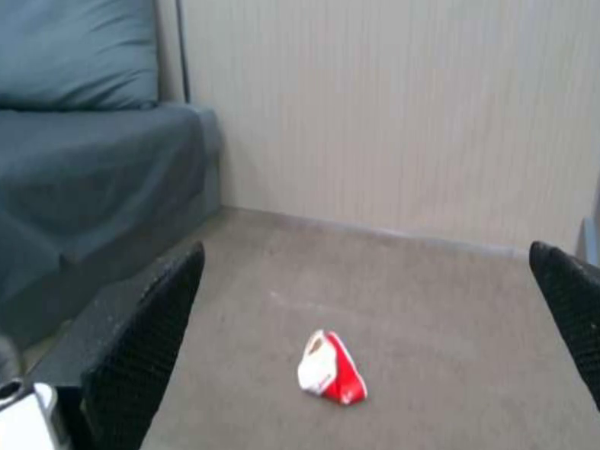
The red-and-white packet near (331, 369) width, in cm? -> To fit around the red-and-white packet near (331, 369), the fingers should spread 12.6 cm.
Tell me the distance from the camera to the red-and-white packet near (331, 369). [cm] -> The distance between the lens and the red-and-white packet near (331, 369) is 71.4 cm.
